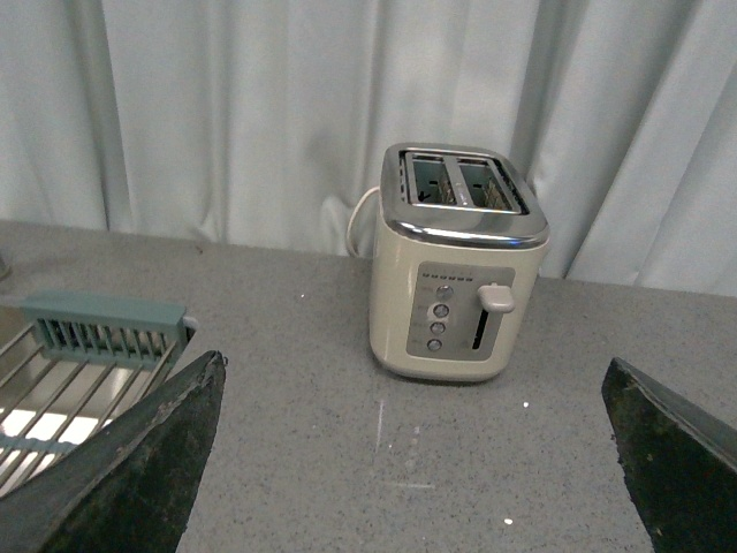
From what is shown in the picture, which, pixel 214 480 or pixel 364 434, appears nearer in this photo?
pixel 214 480

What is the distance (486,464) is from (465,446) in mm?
24

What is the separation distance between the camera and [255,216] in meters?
0.662

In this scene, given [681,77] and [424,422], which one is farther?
[681,77]

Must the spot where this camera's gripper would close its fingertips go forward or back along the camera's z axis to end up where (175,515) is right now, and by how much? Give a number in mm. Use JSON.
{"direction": "back", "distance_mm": 22}

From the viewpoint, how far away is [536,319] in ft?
1.938

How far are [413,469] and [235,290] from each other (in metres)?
0.331

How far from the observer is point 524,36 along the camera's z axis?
1.658 ft

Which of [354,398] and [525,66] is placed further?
[525,66]

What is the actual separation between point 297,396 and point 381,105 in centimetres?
35.9

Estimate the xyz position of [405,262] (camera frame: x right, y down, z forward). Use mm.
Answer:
(33, -18, 401)

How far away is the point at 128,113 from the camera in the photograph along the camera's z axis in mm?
579

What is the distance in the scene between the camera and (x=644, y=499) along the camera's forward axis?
0.085 meters

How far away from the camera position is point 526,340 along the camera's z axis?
553 mm

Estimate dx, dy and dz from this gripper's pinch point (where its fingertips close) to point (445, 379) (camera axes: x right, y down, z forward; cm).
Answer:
(6.8, 8.0, 36.7)

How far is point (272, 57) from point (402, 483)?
19.42 inches

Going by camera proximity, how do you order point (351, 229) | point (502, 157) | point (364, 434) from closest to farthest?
1. point (364, 434)
2. point (502, 157)
3. point (351, 229)

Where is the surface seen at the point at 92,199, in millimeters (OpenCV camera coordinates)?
(-404, -122, 668)

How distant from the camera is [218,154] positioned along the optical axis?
0.620 m

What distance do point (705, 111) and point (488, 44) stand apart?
261mm

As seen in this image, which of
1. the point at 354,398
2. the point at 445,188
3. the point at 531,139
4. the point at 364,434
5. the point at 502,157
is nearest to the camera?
the point at 364,434

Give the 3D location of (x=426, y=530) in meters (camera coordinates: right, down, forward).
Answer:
(0.045, 0.190, 0.351)

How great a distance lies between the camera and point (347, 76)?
1.829ft

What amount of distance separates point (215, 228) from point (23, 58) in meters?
0.302

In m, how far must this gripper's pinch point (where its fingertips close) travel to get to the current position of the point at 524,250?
0.315

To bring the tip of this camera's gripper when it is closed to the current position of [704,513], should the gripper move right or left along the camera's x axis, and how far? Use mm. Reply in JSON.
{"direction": "right", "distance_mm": 43}

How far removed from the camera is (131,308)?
1.735 feet
